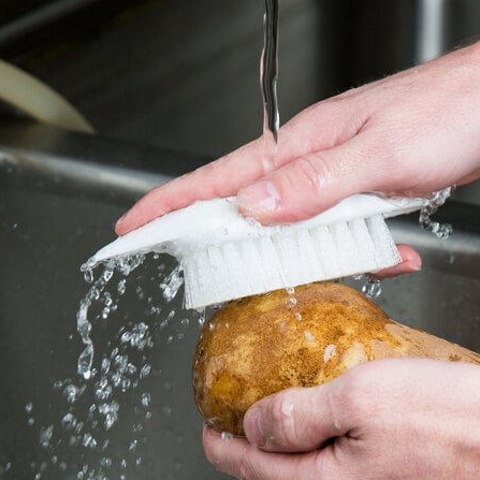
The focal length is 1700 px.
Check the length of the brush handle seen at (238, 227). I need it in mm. 151 mm
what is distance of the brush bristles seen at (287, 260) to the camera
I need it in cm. 70.6 cm
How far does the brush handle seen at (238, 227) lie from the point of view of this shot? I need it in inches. 27.3 in
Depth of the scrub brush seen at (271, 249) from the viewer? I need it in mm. 702 mm
